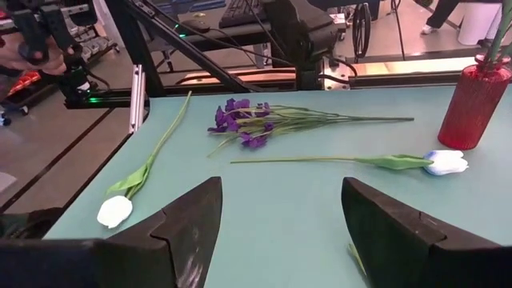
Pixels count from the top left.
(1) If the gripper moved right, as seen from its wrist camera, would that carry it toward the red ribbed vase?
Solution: Yes.
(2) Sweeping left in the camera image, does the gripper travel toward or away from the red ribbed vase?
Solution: Away from.
